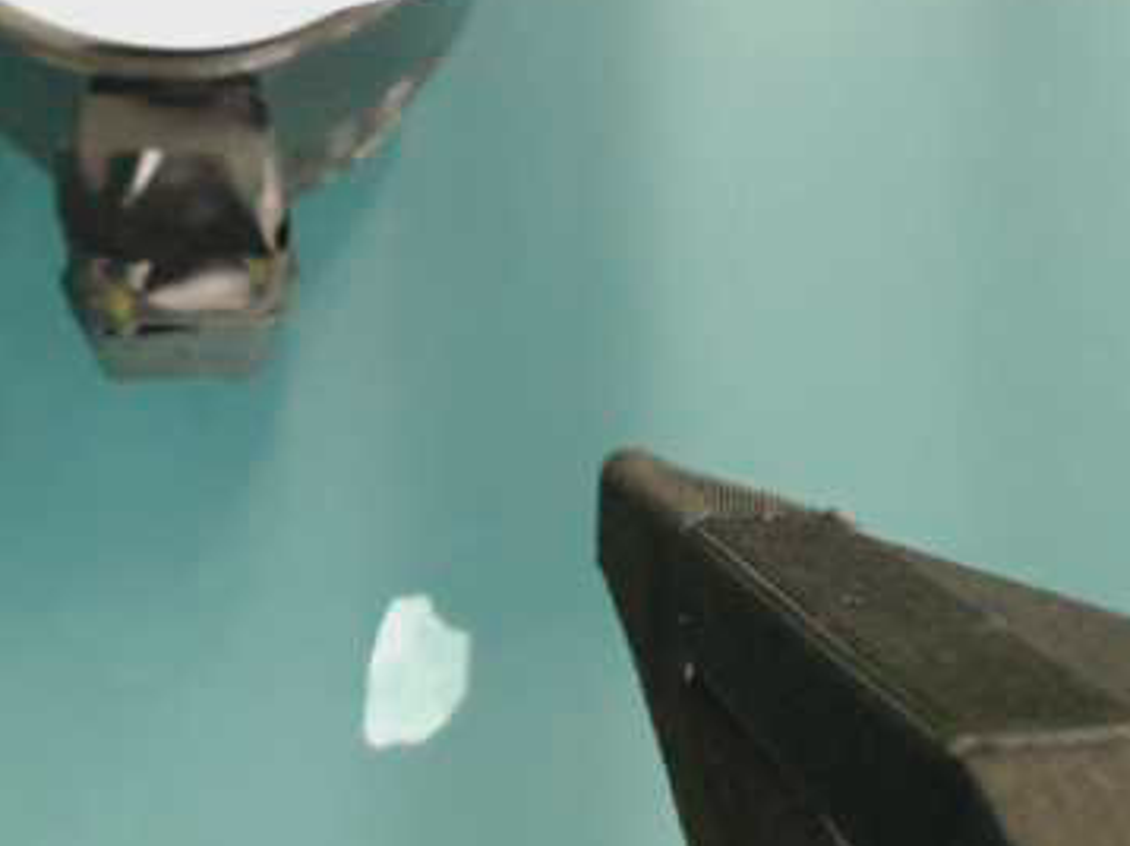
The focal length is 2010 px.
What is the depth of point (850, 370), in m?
0.246
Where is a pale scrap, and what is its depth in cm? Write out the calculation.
Location: (415, 673)
Edges: (416, 595), (416, 746)
Size in pixels = 746 - 595 = 151 px
Real size: about 1.8 cm
Distance from the camera = focal length * real size / size in pixels = 2010 * 1.8 / 151 = 24.0 cm
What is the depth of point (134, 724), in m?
0.237
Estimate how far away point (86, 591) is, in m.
0.239
